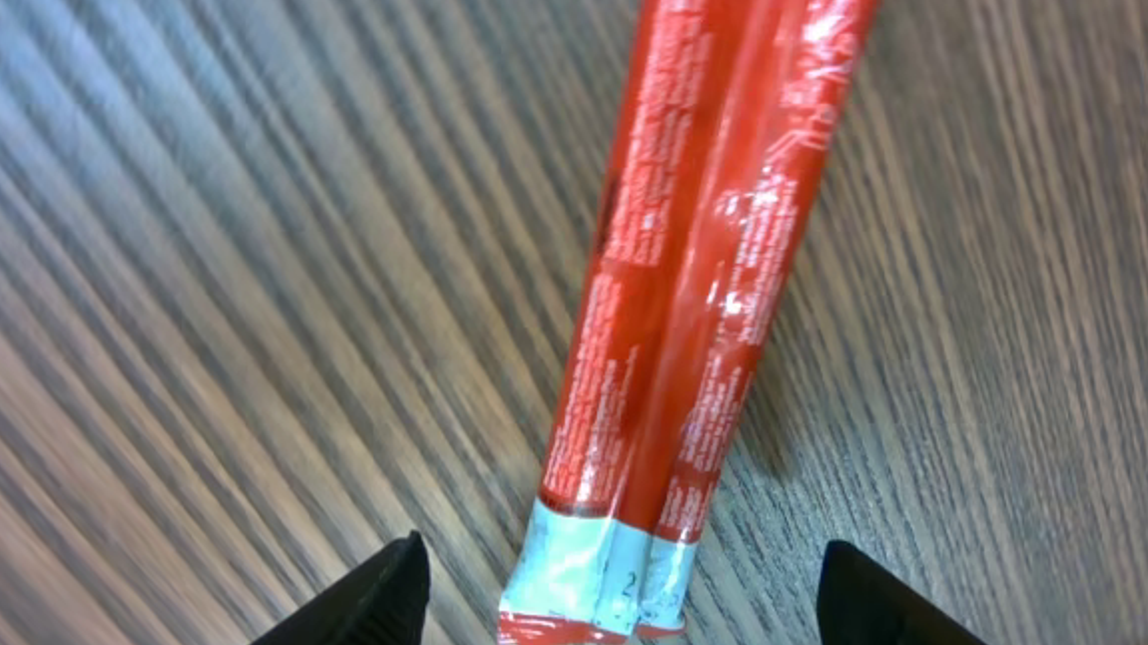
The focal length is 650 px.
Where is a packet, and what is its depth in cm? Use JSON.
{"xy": [751, 38], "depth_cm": 7.9}
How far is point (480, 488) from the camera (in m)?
0.11
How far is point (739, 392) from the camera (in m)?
0.09
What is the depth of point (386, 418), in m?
0.11
